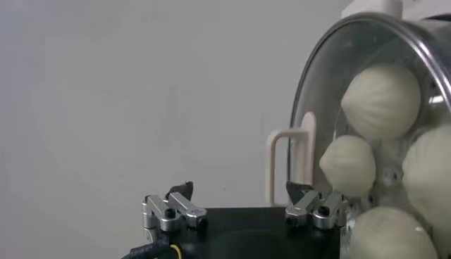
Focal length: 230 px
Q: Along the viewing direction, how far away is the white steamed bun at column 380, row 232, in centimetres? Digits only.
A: 20.6
